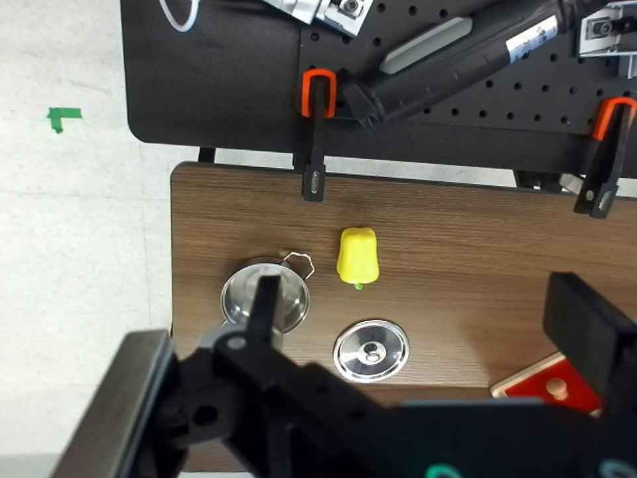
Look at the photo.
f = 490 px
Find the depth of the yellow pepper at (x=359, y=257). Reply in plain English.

Its depth is about 552 millimeters.

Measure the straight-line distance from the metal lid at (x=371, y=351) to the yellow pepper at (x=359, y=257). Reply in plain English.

About 170 millimeters, straight-line.

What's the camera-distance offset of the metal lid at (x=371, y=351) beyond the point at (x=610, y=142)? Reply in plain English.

Around 162 millimeters deeper.

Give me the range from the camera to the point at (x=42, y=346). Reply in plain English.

Its depth is about 1518 millimeters.

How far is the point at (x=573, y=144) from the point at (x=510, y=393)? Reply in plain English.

370 millimeters or so.

